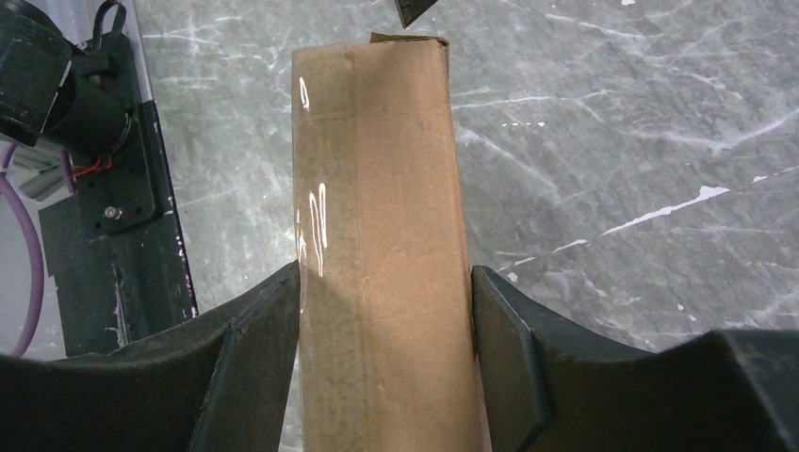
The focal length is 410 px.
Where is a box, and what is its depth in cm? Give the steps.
Location: (386, 347)
Edges: (296, 249), (466, 241)
Size in pixels = √((466 - 296)² + (249 - 241)²) = 170 px
Physical size ≈ 5.9 cm
Depth = focal length × physical size / size in pixels = 410 × 5.9 / 170 = 14.2 cm
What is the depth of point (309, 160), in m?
0.146
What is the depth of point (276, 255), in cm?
34.2
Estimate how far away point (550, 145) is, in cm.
33.1
